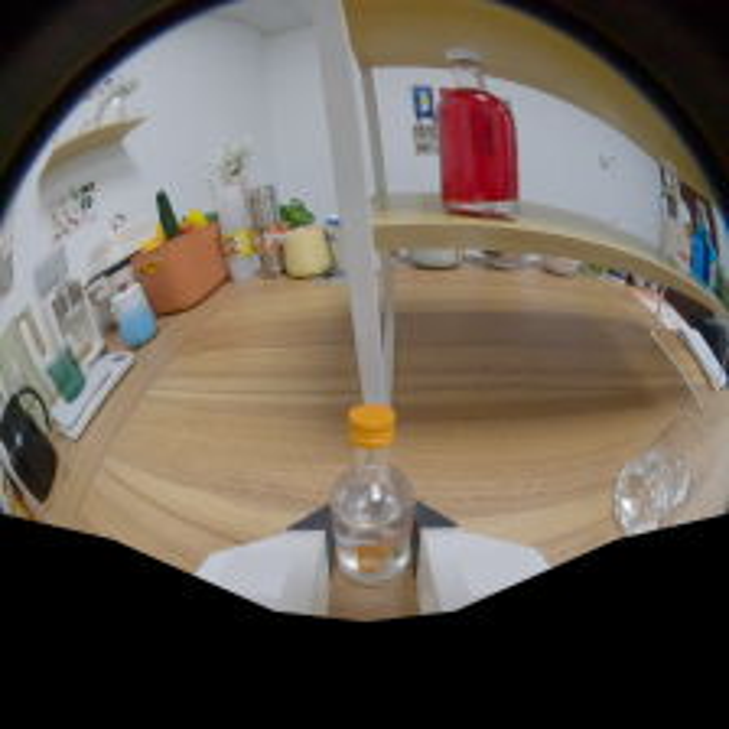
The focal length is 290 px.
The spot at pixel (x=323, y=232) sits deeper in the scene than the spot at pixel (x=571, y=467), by 0.32 m.
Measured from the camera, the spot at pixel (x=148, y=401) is 0.27 m away.
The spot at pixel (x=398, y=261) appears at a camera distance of 0.52 m.
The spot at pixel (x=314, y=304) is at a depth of 0.42 m.
